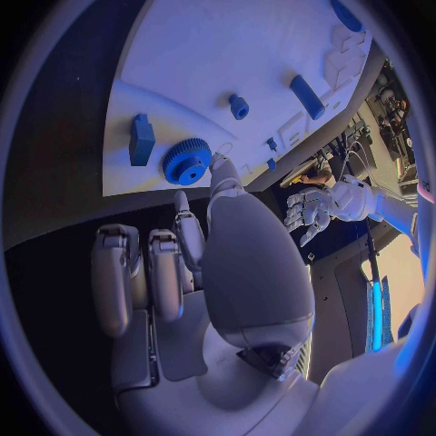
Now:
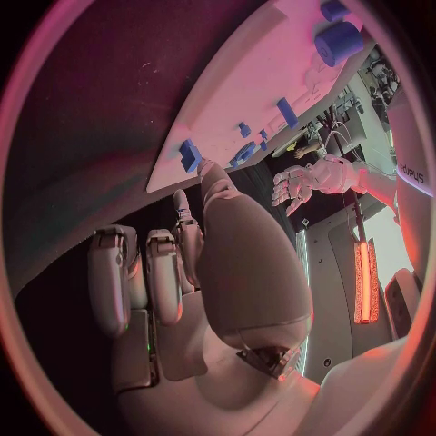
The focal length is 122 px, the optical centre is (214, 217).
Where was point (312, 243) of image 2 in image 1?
[317, 280]
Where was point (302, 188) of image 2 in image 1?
[320, 214]
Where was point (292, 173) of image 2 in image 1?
[308, 195]
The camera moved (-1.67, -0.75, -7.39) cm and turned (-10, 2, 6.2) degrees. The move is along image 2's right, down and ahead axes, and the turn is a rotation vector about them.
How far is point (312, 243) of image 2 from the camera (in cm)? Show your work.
Same point in image 1: (317, 280)
Lens distortion: too large to triangulate
Depth by eye ≈ 183.7 cm
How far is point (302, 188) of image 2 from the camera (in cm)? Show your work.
Same point in image 1: (320, 214)
Lens distortion: too large to triangulate
Depth by eye ≈ 35.9 cm
